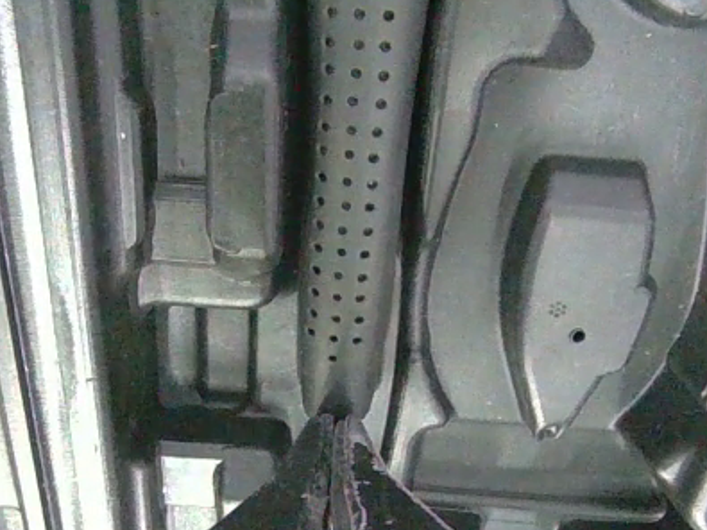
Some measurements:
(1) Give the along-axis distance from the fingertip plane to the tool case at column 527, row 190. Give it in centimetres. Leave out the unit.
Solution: 2.3
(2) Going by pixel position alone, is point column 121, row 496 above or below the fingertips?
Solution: below
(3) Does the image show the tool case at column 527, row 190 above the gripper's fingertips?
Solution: yes
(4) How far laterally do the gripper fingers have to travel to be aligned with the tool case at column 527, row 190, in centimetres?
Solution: 3.6 to the right
